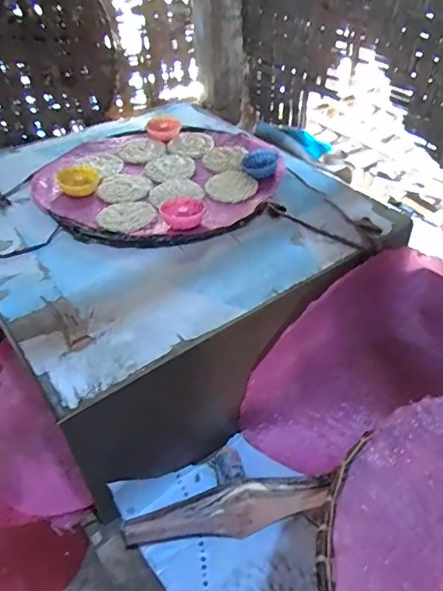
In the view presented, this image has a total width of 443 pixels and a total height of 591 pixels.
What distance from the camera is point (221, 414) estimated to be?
0.617 m

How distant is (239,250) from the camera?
0.619 m

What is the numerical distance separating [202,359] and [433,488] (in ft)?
0.826

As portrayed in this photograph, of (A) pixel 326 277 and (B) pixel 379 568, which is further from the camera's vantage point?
(A) pixel 326 277

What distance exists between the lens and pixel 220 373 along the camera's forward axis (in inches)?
21.98

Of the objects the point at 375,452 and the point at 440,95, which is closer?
the point at 375,452

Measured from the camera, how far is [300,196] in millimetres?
700

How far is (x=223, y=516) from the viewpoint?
550 millimetres

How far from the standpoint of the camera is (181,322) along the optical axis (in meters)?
0.523

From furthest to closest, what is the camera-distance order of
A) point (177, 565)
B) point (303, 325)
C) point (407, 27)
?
point (407, 27) > point (303, 325) > point (177, 565)

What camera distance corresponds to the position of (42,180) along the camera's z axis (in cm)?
73.6

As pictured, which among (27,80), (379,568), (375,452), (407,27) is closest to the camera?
(379,568)

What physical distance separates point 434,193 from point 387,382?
19.51 inches

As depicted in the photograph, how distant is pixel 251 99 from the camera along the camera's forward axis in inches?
46.35

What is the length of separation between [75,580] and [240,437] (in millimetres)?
847

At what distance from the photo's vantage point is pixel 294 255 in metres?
0.605

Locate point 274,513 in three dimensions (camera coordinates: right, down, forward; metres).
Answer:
(0.065, 0.265, 0.579)

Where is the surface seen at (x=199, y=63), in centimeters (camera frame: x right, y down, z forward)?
(-5.3, -55.9, 113.9)

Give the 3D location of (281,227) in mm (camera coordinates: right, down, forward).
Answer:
(83, -94, 650)

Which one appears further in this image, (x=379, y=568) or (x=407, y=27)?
(x=407, y=27)

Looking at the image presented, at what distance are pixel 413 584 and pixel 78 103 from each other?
105.6 centimetres

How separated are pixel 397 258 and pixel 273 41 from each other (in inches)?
26.93

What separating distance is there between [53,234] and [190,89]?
71.1cm
